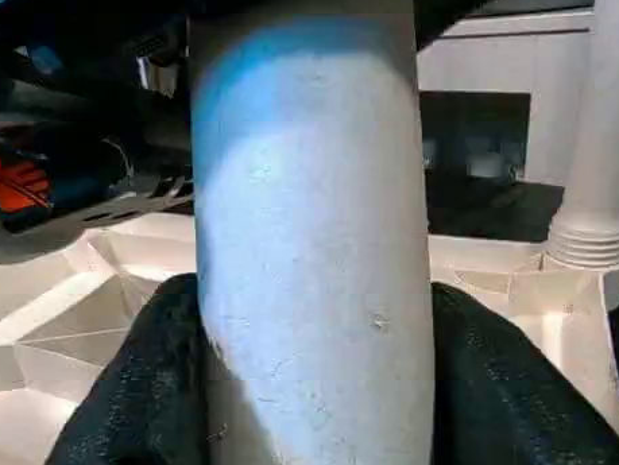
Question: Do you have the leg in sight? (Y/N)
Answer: Y

